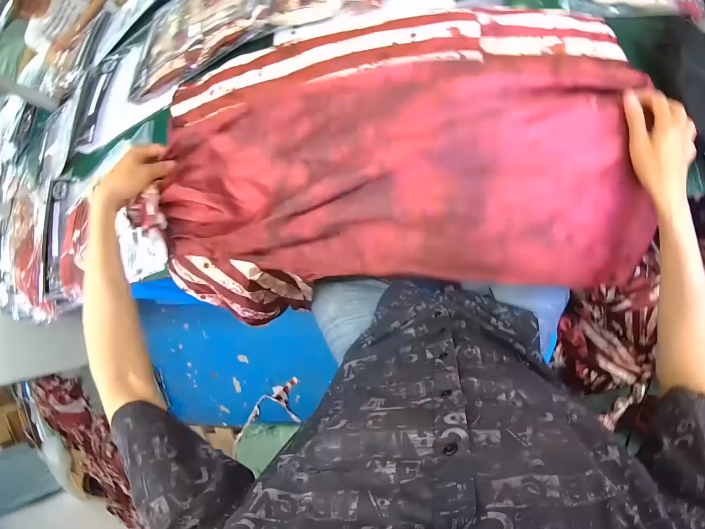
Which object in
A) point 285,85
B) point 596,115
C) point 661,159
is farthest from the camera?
point 285,85

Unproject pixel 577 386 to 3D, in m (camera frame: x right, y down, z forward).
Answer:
(0.832, 0.487, 1.002)

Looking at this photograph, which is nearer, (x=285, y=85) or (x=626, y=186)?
(x=626, y=186)

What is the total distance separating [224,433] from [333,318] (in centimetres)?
103.9

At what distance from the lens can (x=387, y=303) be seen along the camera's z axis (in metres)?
0.58

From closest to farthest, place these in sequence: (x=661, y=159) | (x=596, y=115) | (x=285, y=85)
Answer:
(x=661, y=159)
(x=596, y=115)
(x=285, y=85)

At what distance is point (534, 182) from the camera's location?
300mm

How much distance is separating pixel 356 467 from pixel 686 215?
39.7cm

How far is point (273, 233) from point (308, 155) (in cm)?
9.6

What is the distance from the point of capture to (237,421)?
1.39m

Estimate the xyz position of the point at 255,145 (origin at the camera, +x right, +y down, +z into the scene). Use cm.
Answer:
(-12.3, -14.1, 37.8)

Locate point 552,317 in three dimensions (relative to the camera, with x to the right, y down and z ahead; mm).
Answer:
(342, 96, 501)

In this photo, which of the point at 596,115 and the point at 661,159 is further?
the point at 596,115

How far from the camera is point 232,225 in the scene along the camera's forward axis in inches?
16.75

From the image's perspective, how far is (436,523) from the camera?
15.3 centimetres

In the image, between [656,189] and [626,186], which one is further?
[626,186]

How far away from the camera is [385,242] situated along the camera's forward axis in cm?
36.9

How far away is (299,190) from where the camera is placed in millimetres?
346

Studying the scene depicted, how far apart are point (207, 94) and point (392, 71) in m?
0.35

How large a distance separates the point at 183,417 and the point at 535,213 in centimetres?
189.2

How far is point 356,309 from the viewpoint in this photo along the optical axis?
1.966 ft

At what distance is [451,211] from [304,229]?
16.1 cm

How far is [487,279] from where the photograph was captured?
37.3 cm
